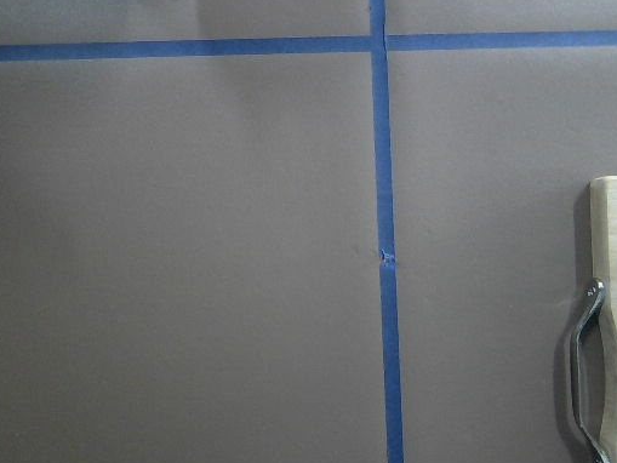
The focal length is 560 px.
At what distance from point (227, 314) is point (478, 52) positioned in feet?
0.737

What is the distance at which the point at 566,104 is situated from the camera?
355 millimetres

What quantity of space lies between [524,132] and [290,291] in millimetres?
176

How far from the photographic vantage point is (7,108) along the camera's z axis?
1.119 feet

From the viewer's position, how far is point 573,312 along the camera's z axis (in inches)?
13.74

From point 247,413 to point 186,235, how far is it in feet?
0.375

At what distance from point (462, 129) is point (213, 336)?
19.9 cm

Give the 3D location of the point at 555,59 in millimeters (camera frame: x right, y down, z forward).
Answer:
(155, -107, 357)

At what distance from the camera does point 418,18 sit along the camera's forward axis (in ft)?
1.162

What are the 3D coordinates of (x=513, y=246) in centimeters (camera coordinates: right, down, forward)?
(12.6, 0.9, 35.0)

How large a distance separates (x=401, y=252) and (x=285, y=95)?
121 millimetres

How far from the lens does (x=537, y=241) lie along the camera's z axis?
350 millimetres

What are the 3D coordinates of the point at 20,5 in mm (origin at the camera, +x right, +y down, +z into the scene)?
(-177, -138, 344)

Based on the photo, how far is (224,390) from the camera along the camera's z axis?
0.339 metres

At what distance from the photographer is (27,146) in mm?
341

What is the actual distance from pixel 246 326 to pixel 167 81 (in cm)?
15.7

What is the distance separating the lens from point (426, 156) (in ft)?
1.149

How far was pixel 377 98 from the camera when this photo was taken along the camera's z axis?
0.351 metres
